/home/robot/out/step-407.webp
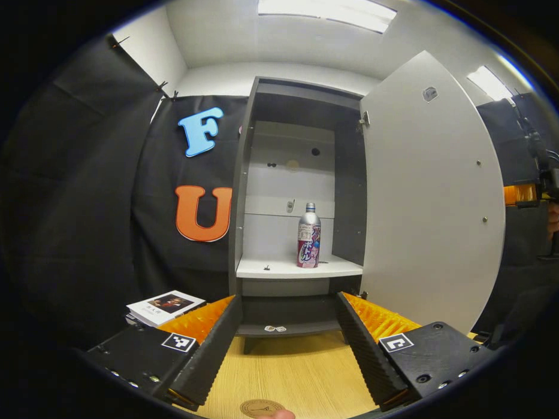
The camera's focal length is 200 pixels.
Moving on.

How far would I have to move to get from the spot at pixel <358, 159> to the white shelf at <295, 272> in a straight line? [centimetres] Straight line: 41.8 cm.
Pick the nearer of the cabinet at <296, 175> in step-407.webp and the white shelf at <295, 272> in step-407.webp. That's the white shelf.
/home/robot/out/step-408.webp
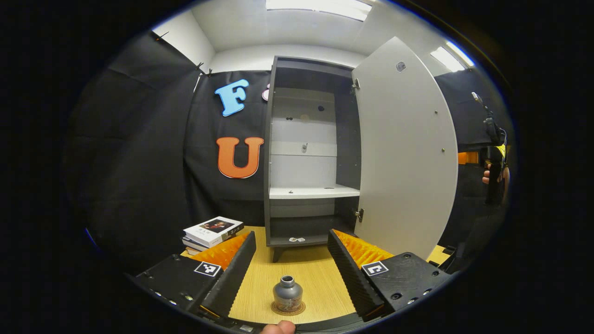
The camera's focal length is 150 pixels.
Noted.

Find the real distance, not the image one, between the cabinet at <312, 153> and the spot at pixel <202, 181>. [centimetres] approx 70.5 cm
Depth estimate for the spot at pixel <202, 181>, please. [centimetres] That's 81.1 cm.
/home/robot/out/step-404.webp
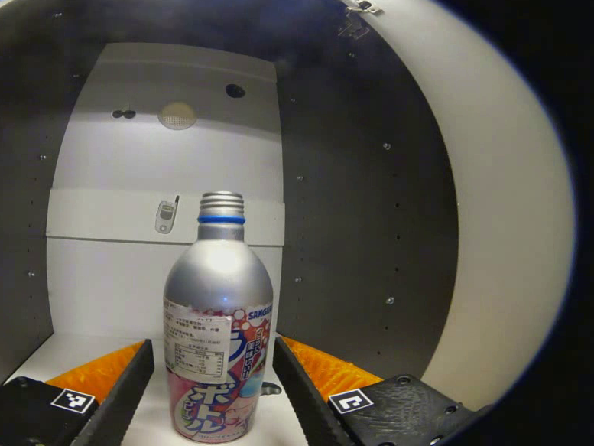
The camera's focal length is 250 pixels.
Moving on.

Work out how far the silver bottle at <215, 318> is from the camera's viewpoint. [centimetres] 9.7 cm, roughly.
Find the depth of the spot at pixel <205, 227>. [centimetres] Depth: 11.6 cm.
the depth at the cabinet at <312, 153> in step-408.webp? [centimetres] It's 75.0 cm away.
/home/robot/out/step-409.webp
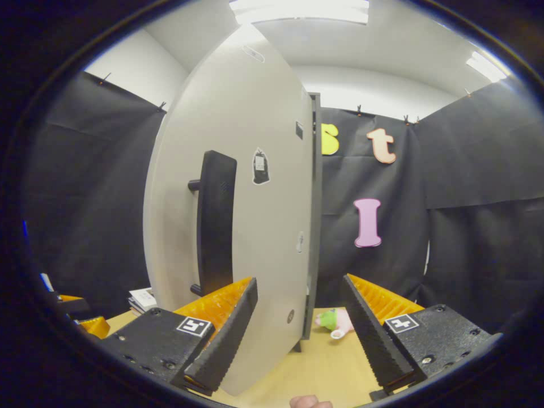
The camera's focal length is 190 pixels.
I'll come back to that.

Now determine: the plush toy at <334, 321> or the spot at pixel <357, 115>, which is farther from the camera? The spot at pixel <357, 115> is the farther one.
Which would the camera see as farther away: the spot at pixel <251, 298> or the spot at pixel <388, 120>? The spot at pixel <388, 120> is the more distant one.
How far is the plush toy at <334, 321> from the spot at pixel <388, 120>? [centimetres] Straight line: 136.9 cm.
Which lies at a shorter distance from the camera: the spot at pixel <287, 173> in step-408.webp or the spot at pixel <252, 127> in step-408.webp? The nearer one is the spot at pixel <287, 173> in step-408.webp.
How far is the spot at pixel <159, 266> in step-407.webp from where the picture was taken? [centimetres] Its depth is about 77.8 cm.
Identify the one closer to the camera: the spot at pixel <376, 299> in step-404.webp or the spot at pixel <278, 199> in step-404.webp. The spot at pixel <376, 299> in step-404.webp is the nearer one.
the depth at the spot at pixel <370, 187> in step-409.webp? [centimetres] Roughly 93.4 cm.
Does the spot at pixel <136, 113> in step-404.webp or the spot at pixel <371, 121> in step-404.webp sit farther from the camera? The more distant is the spot at pixel <136, 113> in step-404.webp.
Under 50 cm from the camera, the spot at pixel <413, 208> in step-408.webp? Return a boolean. true
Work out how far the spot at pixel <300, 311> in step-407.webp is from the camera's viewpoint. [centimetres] 56.6 cm or so.
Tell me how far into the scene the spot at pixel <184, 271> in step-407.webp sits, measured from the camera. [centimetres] It's about 79.2 cm away.
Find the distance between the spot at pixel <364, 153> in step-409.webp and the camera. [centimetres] Approximately 96.2 cm.
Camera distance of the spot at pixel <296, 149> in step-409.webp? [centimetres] Approximately 36.1 cm.
